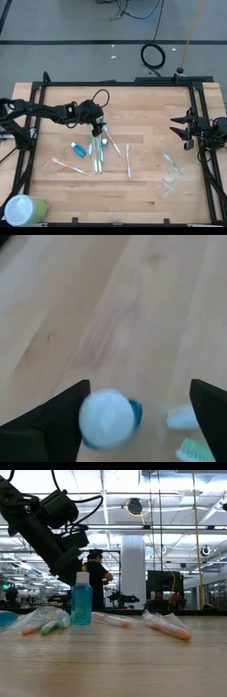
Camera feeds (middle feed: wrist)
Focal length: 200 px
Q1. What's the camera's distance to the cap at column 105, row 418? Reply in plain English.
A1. Roughly 7.9 cm.

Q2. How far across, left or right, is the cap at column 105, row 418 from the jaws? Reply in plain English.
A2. Just about 1.6 cm left.

